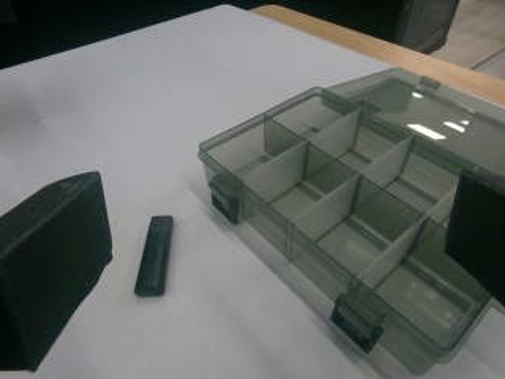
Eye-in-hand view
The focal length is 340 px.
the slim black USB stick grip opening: 0.017 m
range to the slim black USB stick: 0.211 m
